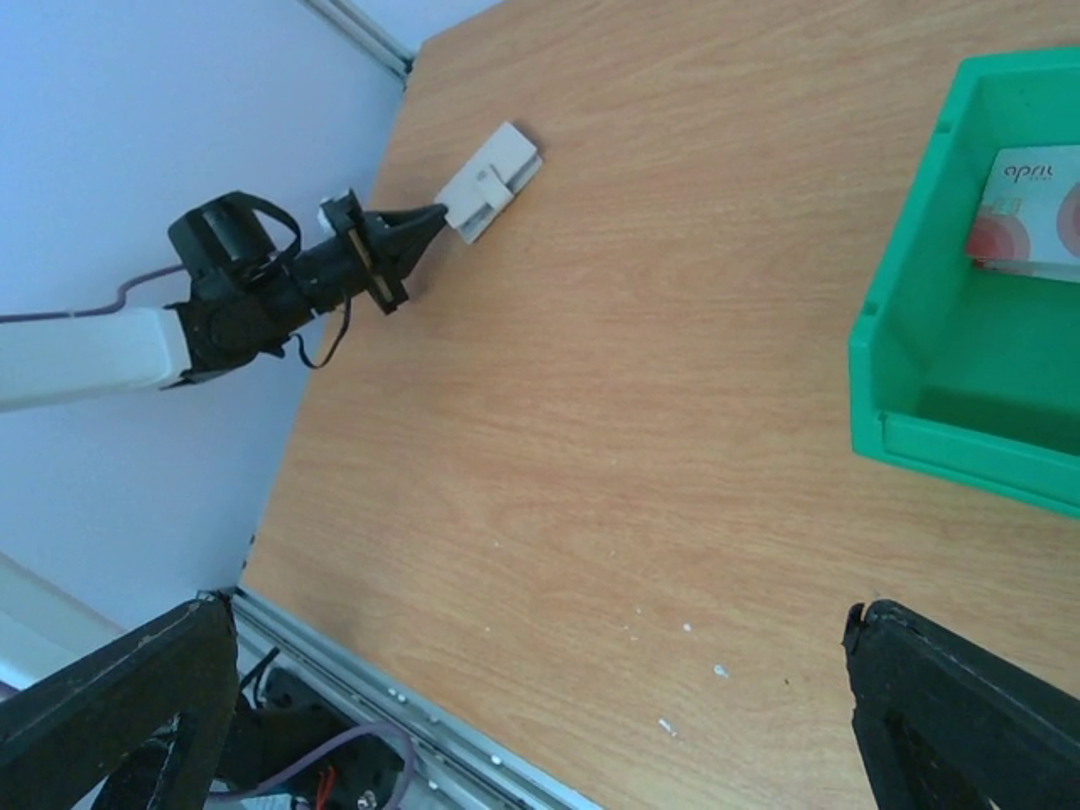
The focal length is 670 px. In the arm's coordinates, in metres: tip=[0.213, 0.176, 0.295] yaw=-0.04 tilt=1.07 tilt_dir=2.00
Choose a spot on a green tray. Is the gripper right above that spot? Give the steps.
Green tray: at (962, 353)
Going straight down, the gripper lands at: (947, 688)
Gap right in the picture: about 0.044 m
Gap up in the picture: about 0.154 m
Picture right, in the arm's axes = (cos(yaw), sin(yaw)) = (cos(-0.04), sin(-0.04)) = (0.999, -0.040)
Picture up, in the arm's axes = (-sin(yaw), cos(yaw)) = (0.040, 0.999)
Move = gap right * picture right + gap up * picture up = 0.044 * (0.999, -0.040) + 0.154 * (0.040, 0.999) = (0.050, 0.152) m
Target = tip + move = (0.213, 0.176) + (0.050, 0.152) = (0.263, 0.328) m
Distance to move = sqrt(0.050^2 + 0.152^2) = 0.160 m
Lined up (within 0.02 m)? 0.160 >= 0.02, so no
